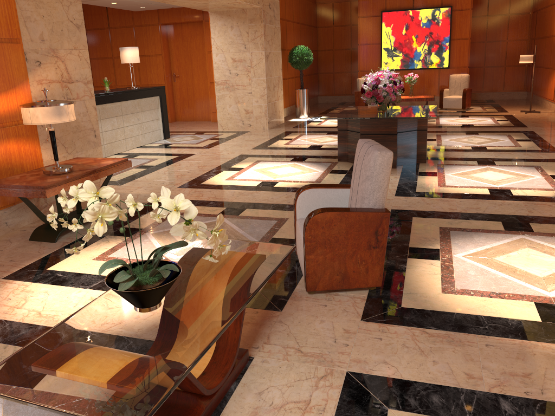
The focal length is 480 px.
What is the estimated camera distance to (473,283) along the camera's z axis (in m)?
3.34

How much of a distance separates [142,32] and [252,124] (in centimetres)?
445

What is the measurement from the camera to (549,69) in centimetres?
1260

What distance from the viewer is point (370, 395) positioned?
2273mm

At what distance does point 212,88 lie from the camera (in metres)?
13.0

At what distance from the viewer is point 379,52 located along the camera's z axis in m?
14.7

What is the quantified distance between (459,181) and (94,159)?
436cm

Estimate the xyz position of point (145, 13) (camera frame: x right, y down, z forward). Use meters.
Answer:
(-3.57, -4.75, 12.99)

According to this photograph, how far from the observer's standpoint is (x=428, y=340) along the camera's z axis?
2.69 m

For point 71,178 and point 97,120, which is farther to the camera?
point 97,120

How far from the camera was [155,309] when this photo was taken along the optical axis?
2.16m

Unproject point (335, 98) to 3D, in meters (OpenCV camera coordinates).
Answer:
(2.12, -3.33, 17.66)

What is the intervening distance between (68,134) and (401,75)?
1134cm

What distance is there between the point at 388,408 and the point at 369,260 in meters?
1.15

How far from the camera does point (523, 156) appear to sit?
7261mm

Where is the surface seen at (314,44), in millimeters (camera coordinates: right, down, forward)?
(1304, -5086, 16874)

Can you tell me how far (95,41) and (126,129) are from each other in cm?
578

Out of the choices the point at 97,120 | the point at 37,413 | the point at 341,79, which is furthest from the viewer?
the point at 341,79

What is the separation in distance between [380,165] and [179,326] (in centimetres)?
172

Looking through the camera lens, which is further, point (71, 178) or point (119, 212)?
point (71, 178)

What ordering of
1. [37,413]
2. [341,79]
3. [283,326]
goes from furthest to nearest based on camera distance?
[341,79], [283,326], [37,413]

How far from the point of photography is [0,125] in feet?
15.4
